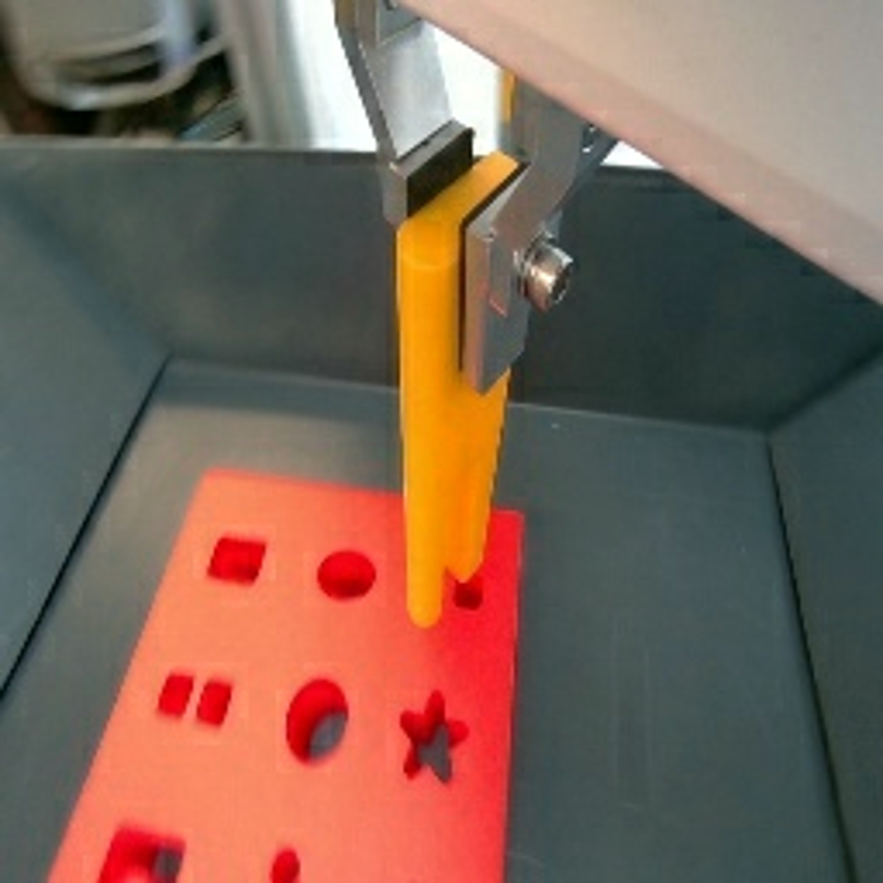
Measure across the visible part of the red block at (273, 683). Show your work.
Actual size ≈ 22.6 cm
Edges: (129, 676), (511, 696)
Size in the image = √((511 - 129)² + (696 - 676)²) = 383 px
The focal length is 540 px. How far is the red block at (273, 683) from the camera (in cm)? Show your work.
Distance = focal length · actual size / size in the image = 540 · 22.6 / 383 = 31.9 cm
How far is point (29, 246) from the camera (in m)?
0.430
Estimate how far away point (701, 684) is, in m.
0.343
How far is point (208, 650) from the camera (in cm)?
32.3
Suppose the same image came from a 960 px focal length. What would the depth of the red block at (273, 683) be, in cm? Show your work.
Distance = focal length · actual size / size in the image = 960 · 22.6 / 383 = 56.6 cm
